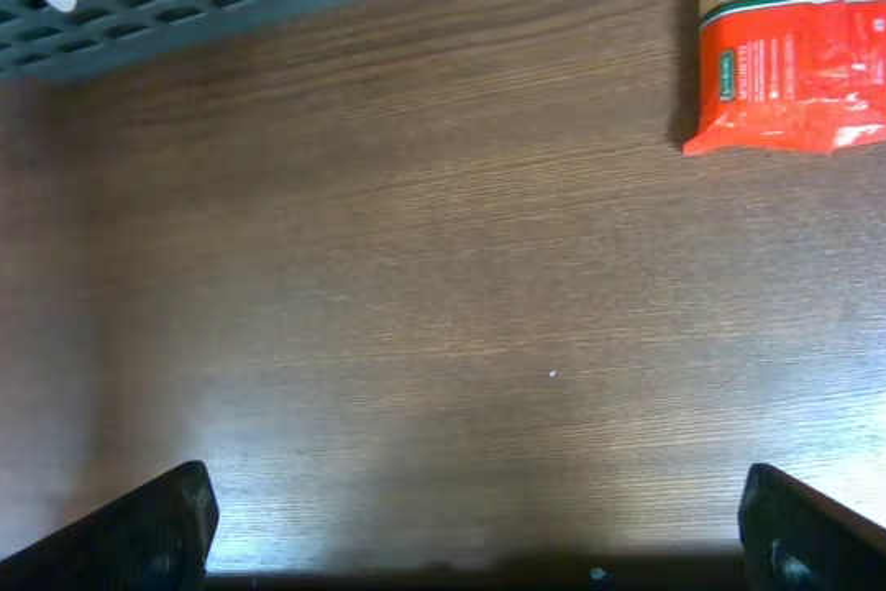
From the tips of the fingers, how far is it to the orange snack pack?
10.1 inches.
